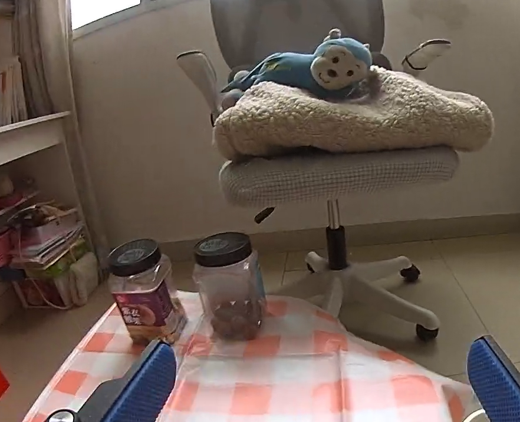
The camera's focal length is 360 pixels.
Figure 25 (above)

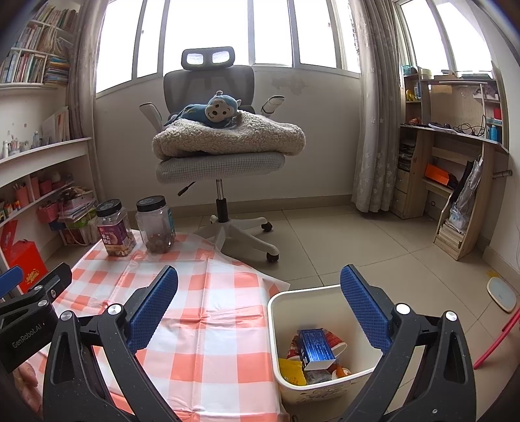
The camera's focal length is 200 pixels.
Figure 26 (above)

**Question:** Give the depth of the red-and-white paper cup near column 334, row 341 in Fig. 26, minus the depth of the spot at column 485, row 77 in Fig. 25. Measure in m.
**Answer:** -0.760m

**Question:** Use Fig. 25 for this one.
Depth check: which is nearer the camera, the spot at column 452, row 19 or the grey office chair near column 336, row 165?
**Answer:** the grey office chair near column 336, row 165

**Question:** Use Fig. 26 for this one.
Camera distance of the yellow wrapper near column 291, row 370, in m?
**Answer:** 0.324m

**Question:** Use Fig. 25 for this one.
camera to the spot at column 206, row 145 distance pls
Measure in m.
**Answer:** 1.405m

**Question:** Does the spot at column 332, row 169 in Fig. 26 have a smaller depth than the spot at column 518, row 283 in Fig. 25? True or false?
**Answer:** false

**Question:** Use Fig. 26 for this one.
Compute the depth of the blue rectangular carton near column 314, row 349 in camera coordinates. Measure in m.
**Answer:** 0.348m

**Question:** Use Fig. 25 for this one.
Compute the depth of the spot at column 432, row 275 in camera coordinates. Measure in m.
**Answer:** 1.116m

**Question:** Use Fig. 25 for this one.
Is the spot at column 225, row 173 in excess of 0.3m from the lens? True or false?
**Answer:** true

